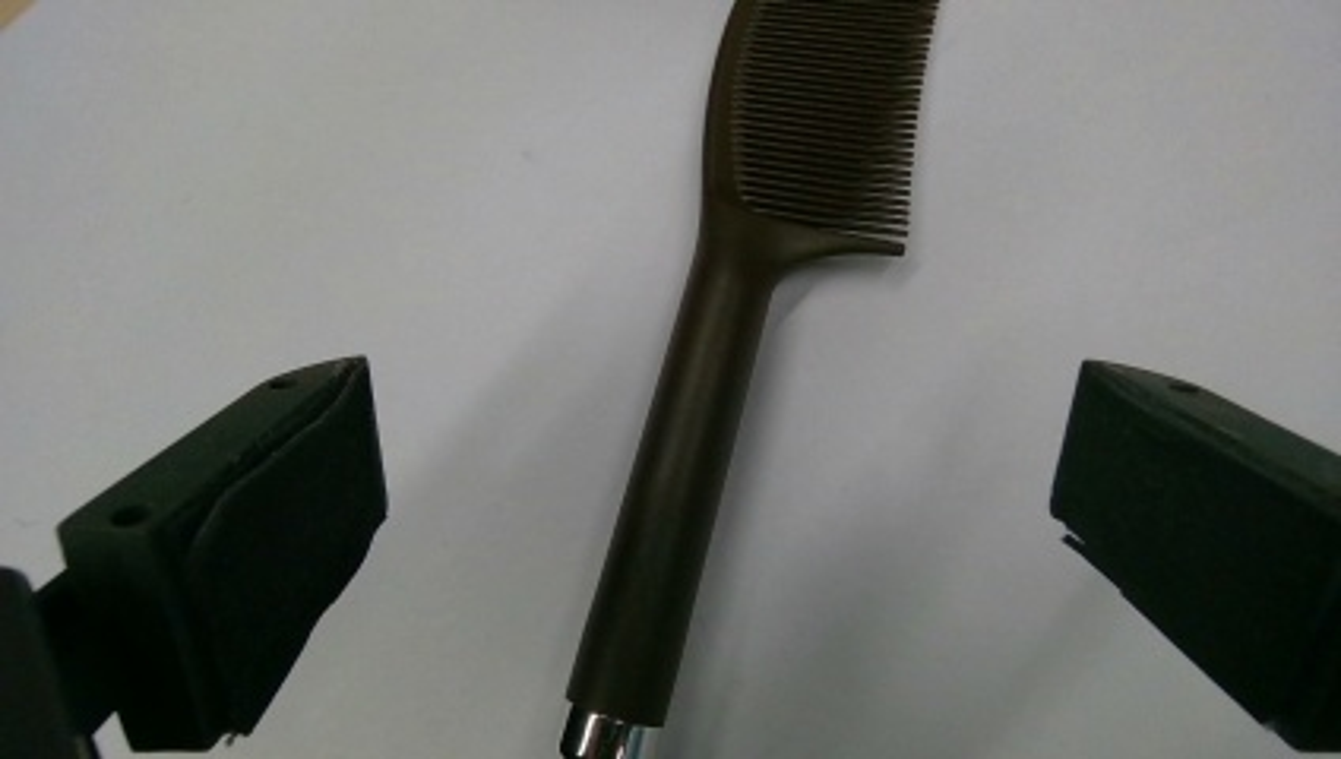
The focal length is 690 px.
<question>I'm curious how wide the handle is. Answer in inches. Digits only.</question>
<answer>0.7</answer>
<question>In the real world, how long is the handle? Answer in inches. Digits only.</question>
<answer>3.7</answer>
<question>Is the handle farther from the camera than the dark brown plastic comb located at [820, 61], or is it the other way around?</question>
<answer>dark brown plastic comb</answer>
